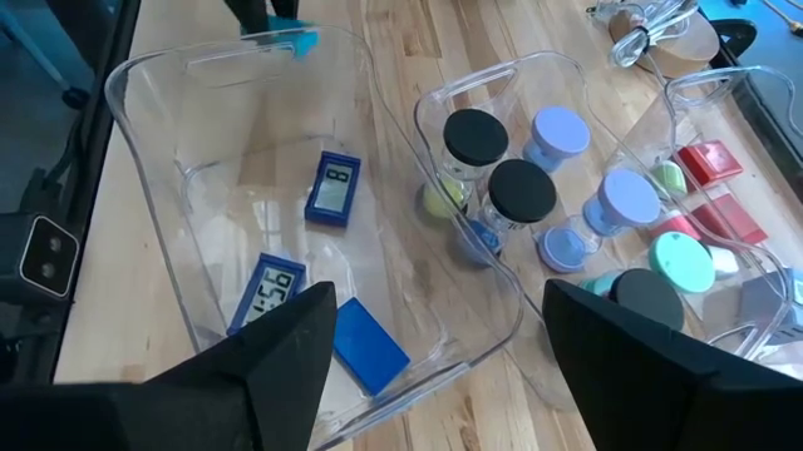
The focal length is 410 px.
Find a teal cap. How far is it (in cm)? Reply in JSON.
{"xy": [681, 262], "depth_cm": 26.8}
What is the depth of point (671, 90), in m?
0.363
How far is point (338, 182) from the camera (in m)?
0.345
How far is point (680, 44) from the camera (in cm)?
52.2
